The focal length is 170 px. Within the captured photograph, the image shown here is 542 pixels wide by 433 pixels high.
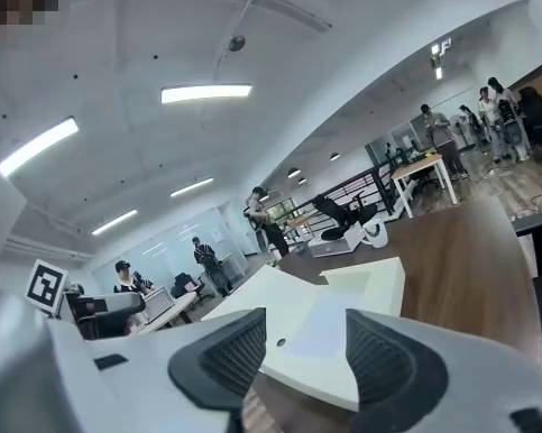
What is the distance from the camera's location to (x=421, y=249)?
1.161 feet

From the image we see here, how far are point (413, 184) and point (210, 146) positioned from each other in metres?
5.257

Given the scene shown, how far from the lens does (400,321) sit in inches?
2.25

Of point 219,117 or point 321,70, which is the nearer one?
point 321,70

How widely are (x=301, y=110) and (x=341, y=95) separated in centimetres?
88.5

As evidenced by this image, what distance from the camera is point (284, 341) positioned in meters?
0.349

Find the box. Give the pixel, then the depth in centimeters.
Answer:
(319,338), 30.4 centimeters

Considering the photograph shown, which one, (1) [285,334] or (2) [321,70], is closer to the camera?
(1) [285,334]

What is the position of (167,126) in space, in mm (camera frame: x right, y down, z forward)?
(-2176, -1848, 3132)

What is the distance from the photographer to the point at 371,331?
63 mm

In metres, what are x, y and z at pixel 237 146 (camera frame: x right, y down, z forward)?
(-1.066, -2.140, 5.073)

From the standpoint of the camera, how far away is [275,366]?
8.89 inches

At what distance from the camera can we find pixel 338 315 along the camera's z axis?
0.338m

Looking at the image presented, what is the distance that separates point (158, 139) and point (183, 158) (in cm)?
120.3

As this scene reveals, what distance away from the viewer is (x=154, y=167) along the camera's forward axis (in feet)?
13.819

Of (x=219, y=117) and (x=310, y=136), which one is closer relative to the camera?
(x=310, y=136)

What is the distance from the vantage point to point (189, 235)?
197.07 inches

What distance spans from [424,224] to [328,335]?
511mm
